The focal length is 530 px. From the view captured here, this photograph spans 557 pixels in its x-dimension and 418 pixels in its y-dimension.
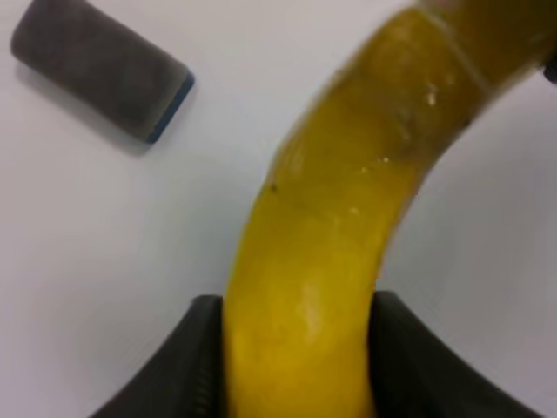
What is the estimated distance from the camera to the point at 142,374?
3.44 inches

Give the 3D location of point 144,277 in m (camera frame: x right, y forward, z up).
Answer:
(-0.085, 0.332, -0.042)

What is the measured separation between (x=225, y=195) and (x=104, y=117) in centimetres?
9.0

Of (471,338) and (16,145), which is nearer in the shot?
(471,338)

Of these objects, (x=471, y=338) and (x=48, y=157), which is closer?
(x=471, y=338)

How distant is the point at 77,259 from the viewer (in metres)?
0.339

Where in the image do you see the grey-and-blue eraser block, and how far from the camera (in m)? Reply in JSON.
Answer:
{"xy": [101, 80], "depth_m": 0.333}

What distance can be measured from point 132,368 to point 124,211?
9.7cm

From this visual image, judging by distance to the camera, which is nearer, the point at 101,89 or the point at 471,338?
the point at 471,338

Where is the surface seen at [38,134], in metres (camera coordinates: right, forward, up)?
(-0.158, 0.350, 0.049)

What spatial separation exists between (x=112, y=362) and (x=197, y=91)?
177 millimetres

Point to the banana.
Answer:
(335, 226)

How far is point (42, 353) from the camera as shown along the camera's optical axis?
1.104 ft

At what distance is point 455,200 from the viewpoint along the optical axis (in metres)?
0.309

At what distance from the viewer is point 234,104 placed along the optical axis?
1.095 ft

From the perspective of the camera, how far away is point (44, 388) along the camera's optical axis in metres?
0.334

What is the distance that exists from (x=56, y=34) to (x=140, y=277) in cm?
16.3

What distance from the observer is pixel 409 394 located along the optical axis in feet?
0.294

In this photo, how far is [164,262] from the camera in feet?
1.085
